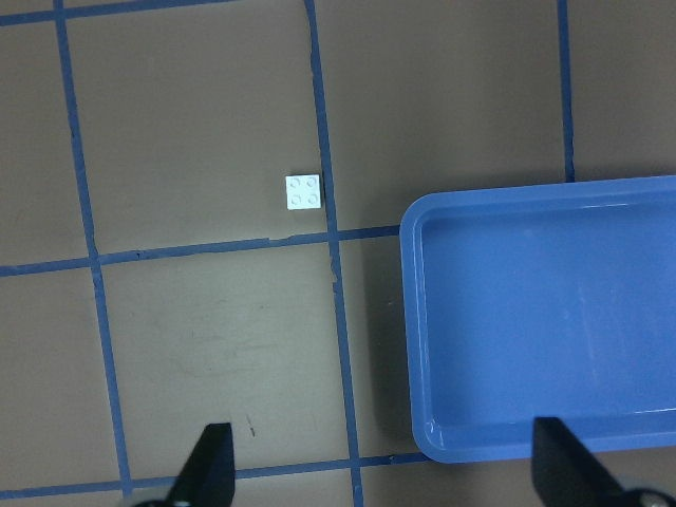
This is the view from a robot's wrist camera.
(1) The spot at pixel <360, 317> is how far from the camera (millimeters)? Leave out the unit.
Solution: 498
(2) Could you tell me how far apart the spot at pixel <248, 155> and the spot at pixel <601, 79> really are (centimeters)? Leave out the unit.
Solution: 35.4
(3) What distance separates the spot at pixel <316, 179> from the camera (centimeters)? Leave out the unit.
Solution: 48.0
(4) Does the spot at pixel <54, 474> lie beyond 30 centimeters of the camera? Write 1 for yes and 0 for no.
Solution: 1
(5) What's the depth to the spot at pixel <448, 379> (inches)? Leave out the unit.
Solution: 19.8
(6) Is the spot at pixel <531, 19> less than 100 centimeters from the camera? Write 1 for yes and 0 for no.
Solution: 1
